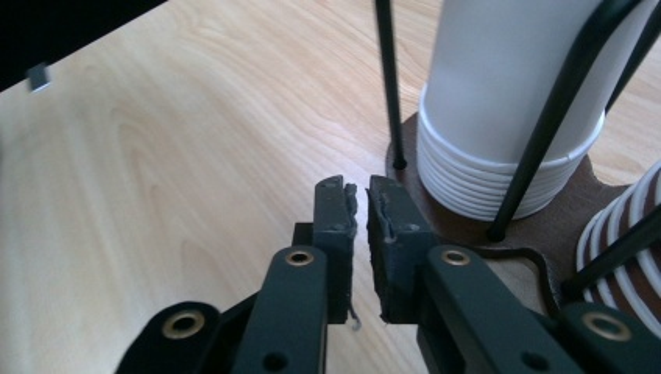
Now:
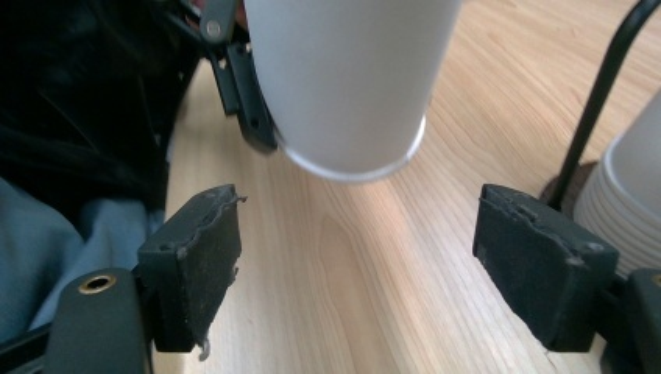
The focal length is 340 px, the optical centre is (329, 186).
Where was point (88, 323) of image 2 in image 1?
on the gripper
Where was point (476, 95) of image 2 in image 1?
[313, 65]
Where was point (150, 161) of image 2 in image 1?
out of view
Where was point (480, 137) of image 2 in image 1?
[325, 108]
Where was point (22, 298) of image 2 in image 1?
out of view
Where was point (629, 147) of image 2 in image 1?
[431, 94]
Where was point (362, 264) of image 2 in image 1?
[233, 282]
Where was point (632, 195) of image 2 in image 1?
[446, 140]
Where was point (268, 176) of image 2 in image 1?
[110, 216]
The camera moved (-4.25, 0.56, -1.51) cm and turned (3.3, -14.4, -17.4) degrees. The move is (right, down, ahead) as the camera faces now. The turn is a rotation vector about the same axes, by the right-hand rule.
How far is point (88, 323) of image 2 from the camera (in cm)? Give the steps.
In image 1: it moves with the camera, so can't triangulate
Depth ~ 5.3 cm
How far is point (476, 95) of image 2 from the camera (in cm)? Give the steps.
In image 1: (313, 65)
Lens distortion: small
Without the rotation = (313, 65) rotated by (-3.3, 14.4, 17.4) degrees = (433, 97)
Parallax in x = 433 - 476 = -43 px
Pixels from centre = 433 - 329 = 104 px
Depth = (focal length * move right - pixels from centre * move ahead) / parallax = (340 * (-4.25) - 104 * (-1.51)) / (-43) = (-1445 - (-157.04)) / (-43) = -1287.96 / (-43) = 30.0 cm
